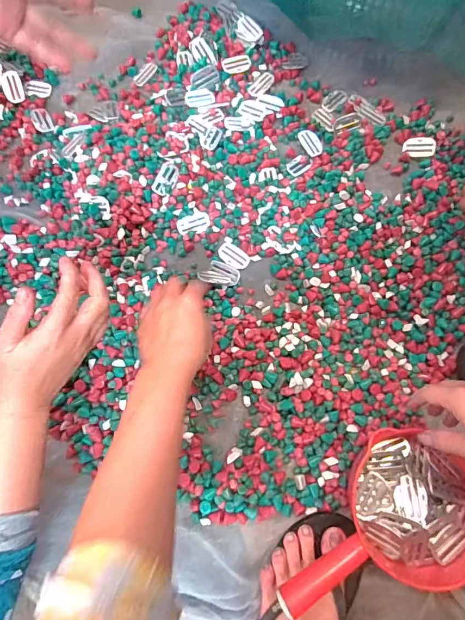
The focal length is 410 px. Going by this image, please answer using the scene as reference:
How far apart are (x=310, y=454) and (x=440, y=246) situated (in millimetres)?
334

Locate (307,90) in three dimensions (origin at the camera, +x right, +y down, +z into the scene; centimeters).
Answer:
(12.0, -35.3, 62.9)

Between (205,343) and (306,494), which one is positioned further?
(306,494)

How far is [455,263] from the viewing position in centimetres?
55.1

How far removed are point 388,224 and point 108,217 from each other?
40.1 centimetres

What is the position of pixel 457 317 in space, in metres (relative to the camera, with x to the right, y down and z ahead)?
(0.304, 0.010, 0.540)

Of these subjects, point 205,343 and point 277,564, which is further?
point 277,564

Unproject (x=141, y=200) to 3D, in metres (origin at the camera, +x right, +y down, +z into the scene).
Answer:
(-0.128, -0.156, 0.575)

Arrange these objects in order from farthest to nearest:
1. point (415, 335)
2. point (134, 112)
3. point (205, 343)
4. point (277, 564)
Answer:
point (134, 112), point (415, 335), point (277, 564), point (205, 343)

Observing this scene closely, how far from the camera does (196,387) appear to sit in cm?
53.8

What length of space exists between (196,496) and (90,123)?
55.4cm

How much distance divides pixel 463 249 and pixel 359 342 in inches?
8.01

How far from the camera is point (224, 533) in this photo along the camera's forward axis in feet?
1.63

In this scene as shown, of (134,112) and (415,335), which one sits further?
(134,112)

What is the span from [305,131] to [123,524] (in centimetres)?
55.5

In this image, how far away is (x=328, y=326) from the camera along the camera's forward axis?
55.2 cm

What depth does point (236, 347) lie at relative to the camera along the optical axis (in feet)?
1.77

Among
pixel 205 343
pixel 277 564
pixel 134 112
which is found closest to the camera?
pixel 205 343

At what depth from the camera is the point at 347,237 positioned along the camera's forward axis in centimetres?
56.5

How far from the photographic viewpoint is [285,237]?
0.57m

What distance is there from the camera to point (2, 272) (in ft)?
1.87

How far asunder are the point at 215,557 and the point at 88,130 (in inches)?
23.85

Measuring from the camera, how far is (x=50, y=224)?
0.58 metres
